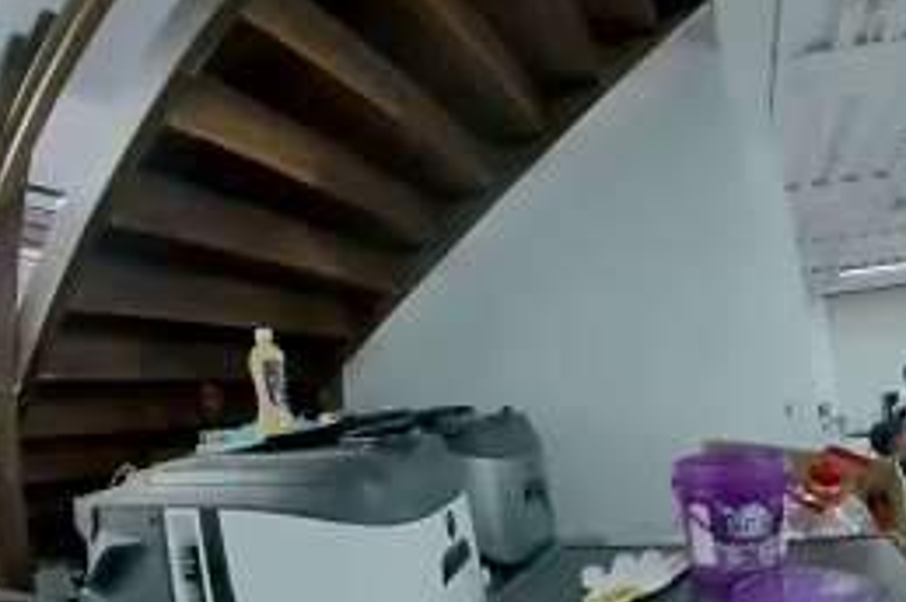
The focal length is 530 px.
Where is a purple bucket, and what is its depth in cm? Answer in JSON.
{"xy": [732, 491], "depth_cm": 65.5}
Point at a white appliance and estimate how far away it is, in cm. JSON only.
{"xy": [267, 568], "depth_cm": 69.0}
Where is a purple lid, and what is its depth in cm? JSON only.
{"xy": [778, 600], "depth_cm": 55.9}
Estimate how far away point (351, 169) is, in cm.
150.7
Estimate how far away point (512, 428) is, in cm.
157.1
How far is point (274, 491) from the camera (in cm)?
72.0
